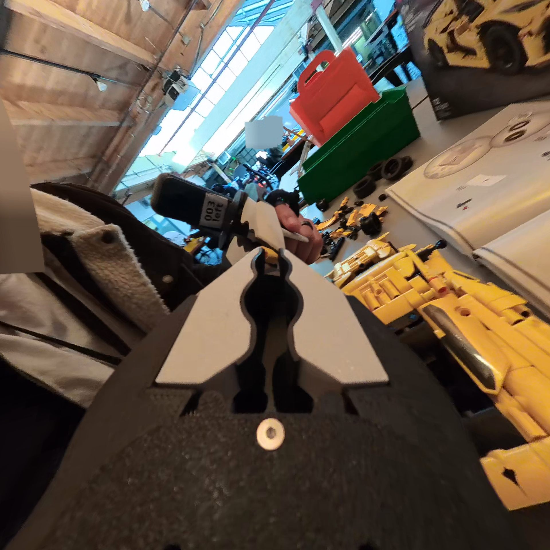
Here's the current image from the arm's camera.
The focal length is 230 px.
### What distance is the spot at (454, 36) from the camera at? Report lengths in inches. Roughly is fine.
Approx. 14in.

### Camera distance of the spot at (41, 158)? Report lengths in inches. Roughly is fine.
Approx. 154in.

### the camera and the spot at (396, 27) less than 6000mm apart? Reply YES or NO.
YES.

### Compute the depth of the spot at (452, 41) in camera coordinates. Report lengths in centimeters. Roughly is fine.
Approx. 36cm.

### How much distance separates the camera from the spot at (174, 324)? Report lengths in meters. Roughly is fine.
Approx. 0.08m.

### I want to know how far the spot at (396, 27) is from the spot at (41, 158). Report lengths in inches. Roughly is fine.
Approx. 232in.

